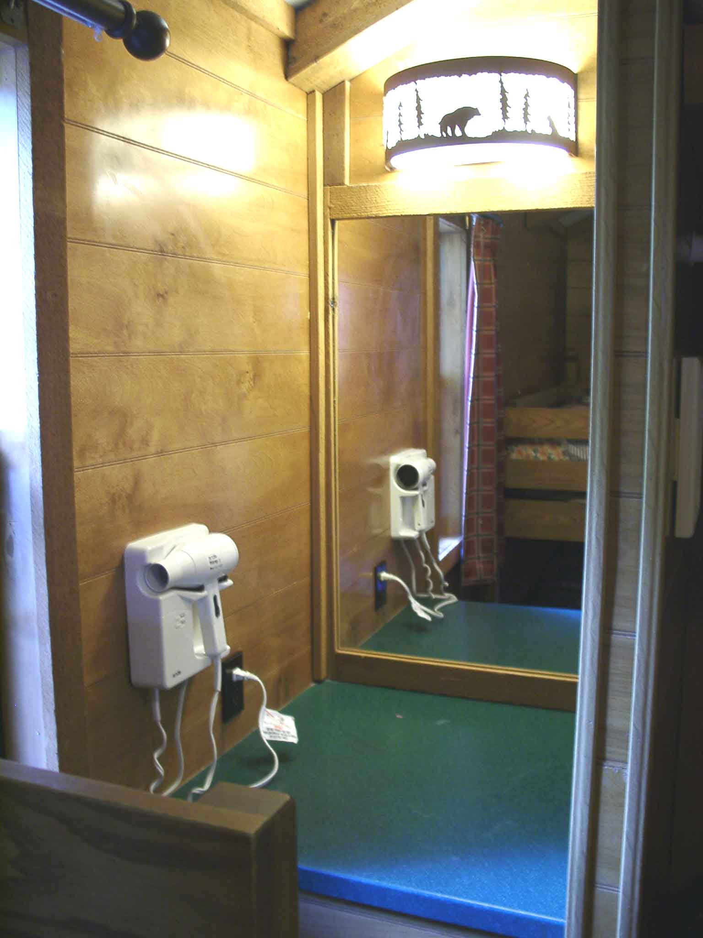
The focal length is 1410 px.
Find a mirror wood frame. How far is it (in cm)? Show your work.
Position in the image: (327, 416)
Opposite edges: (346, 96), (435, 692)
Span in pixels = sqrt((435 - 346)**2 + (692 - 96)**2) = 603 px
Actual span ~ 98.6 cm
Depth = focal length * actual span / span in pixels = 1410 * 98.6 / 603 = 230.6 cm
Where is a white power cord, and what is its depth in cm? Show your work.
Position in the image: (262, 713)
Opposite edges: (247, 671), (270, 780)
Span in pixels = sqrt((270 - 247)**2 + (780 - 671)**2) = 111 px
Actual span ~ 16.7 cm
Depth = focal length * actual span / span in pixels = 1410 * 16.7 / 111 = 212.1 cm
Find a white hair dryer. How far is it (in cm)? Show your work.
Position in the image: (177, 603)
Opposite edges: (162, 688), (190, 524)
Span in pixels = sqrt((190 - 162)**2 + (688 - 524)**2) = 166 px
Actual span ~ 22.3 cm
Depth = focal length * actual span / span in pixels = 1410 * 22.3 / 166 = 189.4 cm
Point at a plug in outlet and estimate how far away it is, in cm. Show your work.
Position in the image: (231, 688)
Opposite edges: (230, 718), (235, 651)
Span in pixels = sqrt((235 - 230)**2 + (718 - 651)**2) = 67 px
Actual span ~ 10.2 cm
Depth = focal length * actual span / span in pixels = 1410 * 10.2 / 67 = 214.7 cm
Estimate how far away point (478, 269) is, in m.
2.294
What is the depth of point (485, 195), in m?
2.206
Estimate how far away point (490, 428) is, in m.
2.324
